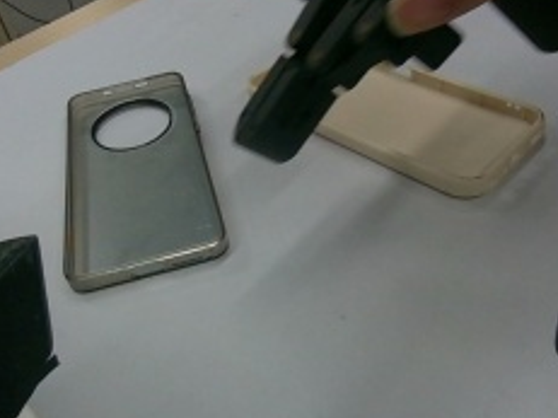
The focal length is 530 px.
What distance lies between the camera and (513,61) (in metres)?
0.36

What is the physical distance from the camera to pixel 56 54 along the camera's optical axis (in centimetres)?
43.7

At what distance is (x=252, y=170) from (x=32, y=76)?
0.753 feet

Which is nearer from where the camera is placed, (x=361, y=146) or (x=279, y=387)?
(x=279, y=387)

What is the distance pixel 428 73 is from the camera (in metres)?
0.34

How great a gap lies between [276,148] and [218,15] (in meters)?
0.28

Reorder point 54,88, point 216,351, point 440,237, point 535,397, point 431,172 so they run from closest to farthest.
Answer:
point 535,397 → point 216,351 → point 440,237 → point 431,172 → point 54,88

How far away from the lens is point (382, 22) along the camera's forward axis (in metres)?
0.18

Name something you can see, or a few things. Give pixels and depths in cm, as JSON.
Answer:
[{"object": "beige phone case", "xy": [438, 131], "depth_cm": 30.6}]

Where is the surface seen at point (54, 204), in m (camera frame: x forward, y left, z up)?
(0.293, 0.128, 0.003)

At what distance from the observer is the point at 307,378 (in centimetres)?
20.3

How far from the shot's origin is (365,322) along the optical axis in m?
0.22

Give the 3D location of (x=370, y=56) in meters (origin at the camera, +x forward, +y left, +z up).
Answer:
(0.188, -0.032, 0.054)

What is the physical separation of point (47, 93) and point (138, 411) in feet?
0.92

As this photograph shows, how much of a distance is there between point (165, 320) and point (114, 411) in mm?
44

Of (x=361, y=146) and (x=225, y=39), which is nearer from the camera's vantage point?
(x=361, y=146)

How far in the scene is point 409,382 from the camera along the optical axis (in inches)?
7.83

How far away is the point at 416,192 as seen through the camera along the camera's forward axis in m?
0.28
